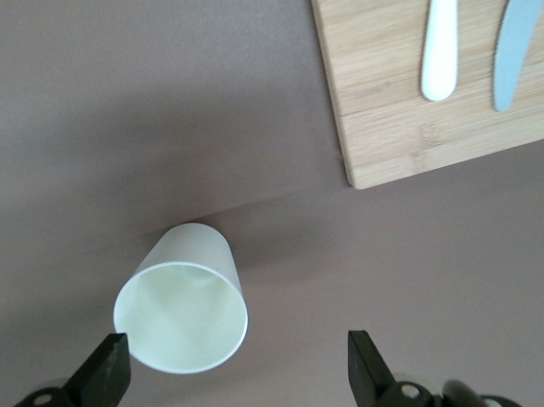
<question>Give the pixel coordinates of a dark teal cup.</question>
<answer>Not in this picture</answer>
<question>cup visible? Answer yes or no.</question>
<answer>Yes</answer>
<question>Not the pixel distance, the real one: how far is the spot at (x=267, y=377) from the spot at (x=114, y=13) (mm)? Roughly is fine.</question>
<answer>309</answer>
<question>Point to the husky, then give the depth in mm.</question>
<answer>Not in view</answer>
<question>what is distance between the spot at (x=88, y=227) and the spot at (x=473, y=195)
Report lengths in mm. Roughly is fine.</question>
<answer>295</answer>
